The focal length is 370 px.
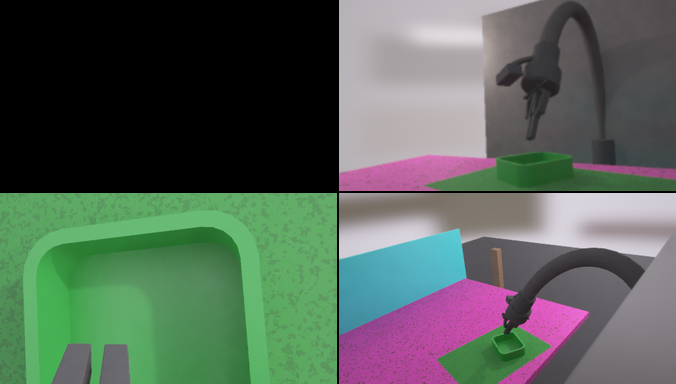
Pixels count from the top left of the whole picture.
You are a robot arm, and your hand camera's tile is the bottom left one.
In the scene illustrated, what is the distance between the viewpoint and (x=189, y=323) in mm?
186

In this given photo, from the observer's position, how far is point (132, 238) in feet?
0.544

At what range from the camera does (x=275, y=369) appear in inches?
7.10

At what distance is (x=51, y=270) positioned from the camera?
180mm

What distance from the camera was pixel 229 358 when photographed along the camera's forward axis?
0.181 meters

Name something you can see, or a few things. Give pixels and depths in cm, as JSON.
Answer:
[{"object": "tray", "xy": [164, 325], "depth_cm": 18.8}]

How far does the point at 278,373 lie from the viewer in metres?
0.180

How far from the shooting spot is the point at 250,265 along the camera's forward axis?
150 millimetres

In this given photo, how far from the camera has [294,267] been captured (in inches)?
7.16

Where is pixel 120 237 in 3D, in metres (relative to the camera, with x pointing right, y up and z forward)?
(-0.021, 0.022, 0.163)
